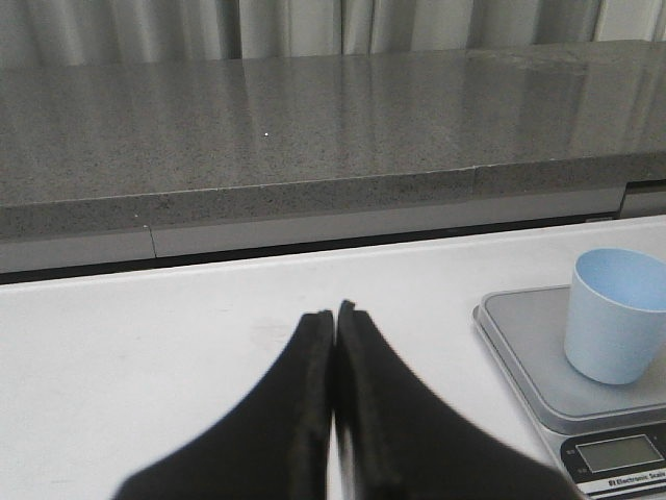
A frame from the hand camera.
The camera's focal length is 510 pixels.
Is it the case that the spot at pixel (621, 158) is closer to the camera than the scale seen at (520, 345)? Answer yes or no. no
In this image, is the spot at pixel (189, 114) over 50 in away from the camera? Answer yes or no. no
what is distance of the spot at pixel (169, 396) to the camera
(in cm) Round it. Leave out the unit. 43
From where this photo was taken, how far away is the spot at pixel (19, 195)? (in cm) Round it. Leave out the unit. 54
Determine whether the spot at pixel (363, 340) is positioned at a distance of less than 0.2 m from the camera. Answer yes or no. yes
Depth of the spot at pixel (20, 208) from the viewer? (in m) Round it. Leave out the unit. 0.53
